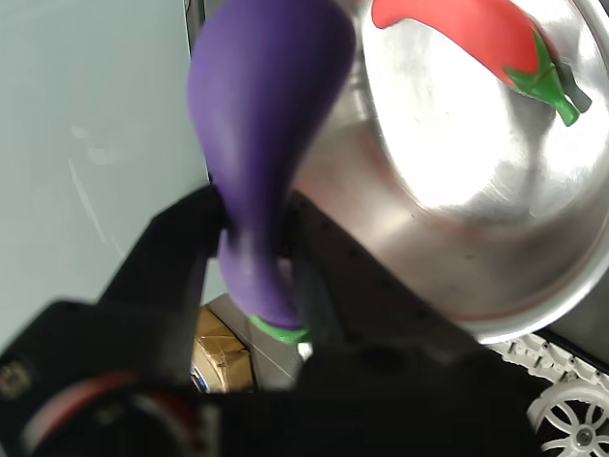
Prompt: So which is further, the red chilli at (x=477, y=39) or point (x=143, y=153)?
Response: It's point (x=143, y=153).

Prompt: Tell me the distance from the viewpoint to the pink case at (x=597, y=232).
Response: There isn't a pink case in this view.

